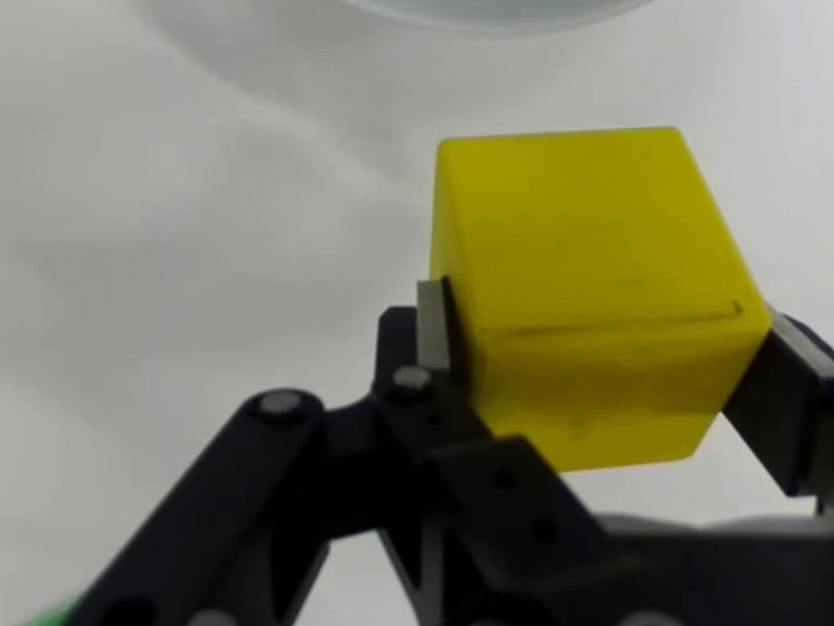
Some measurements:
Teleop here, how wide is the yellow block so I can set the jaws? 52mm.
